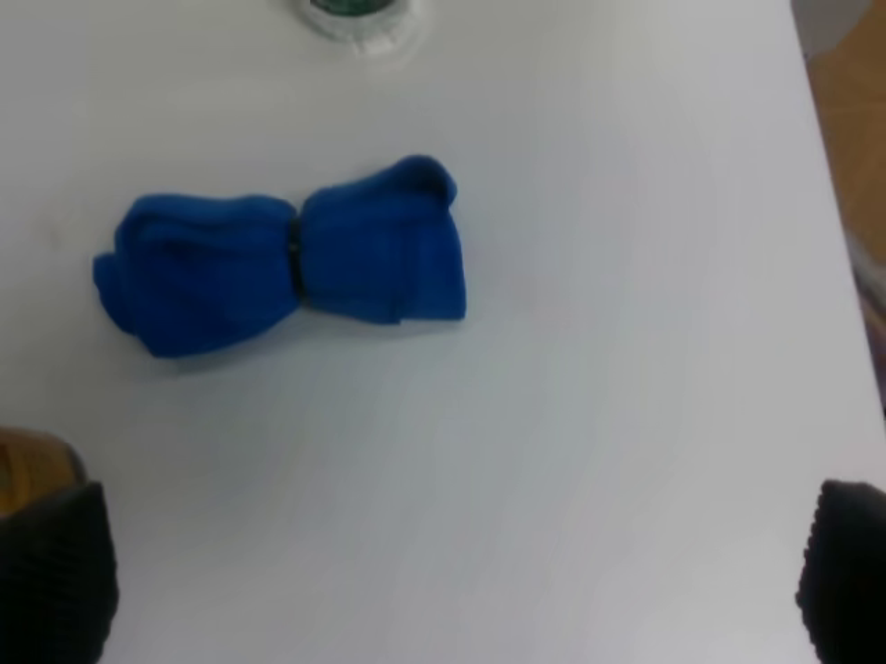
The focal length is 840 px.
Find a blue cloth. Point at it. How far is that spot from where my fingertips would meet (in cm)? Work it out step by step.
Where the fingertips would meet: at (463, 542), depth ~ 12.0 cm
Blue cloth: at (195, 280), depth ~ 35.6 cm
Forward = object depth - fingertip depth = 35.6 - 12.0 = 23.6 cm
Right of the fingertips ~ -10.8 cm
Down from the fingertips ~ -5.2 cm
Straight-line distance = sqrt(forward**2 + right**2 + down**2) = sqrt(23.6**2 + (-10.8)**2 + (-5.2)**2) = 26.5 cm
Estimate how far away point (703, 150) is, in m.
0.434
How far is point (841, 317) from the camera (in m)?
0.418
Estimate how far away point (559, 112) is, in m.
0.437
